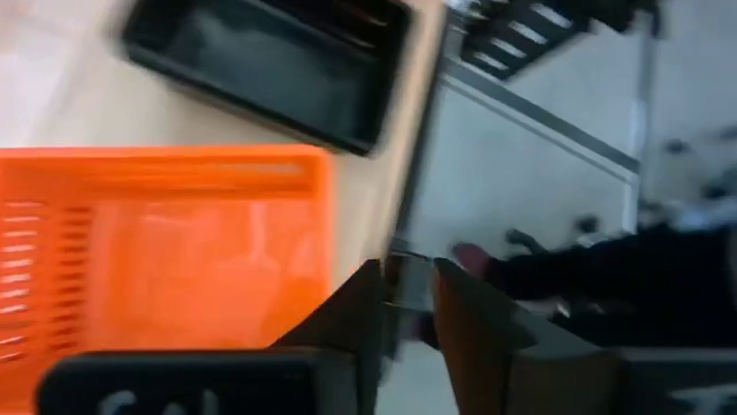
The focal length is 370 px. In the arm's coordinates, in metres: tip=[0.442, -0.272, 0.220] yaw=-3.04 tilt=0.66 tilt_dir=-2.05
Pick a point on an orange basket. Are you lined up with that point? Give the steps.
Orange basket: pixel (167, 243)
Where the gripper would land, going straight down: (290, 280)
Error right in the picture: about -0.082 m
Error up in the picture: about 0.023 m
Picture right, in the arm's axes = (cos(yaw), sin(yaw)) = (cos(-3.04), sin(-3.04)) = (-0.995, -0.101)
Picture up, in the arm's axes = (-sin(yaw), cos(yaw)) = (0.101, -0.995)
Move = error right * picture right + error up * picture up = -0.082 * (-0.995, -0.101) + 0.023 * (0.101, -0.995) = (0.084, -0.015) m
Goal = tip + move = (0.442, -0.272) + (0.084, -0.015) = (0.526, -0.287) m
Length of the move = sqrt(0.084^2 + (-0.015)^2) = 0.085 m
Lined up (within 0.02 m)? 0.085 >= 0.02, so no
